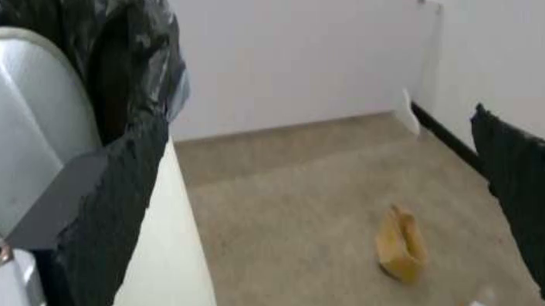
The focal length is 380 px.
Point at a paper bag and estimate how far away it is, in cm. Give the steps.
Position in the image: (401, 243)
Edges: (389, 273), (415, 220)
Size in the image = √((415 − 389)² + (273 − 220)²) = 59 px
True size ≈ 15.2 cm
Depth = focal length × true size / size in the image = 380 × 15.2 / 59 = 97.9 cm
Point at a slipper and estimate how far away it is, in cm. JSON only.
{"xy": [5, 113], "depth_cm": 28.0}
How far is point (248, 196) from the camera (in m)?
1.033
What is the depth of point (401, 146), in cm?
151.4
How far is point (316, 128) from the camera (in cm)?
142.2
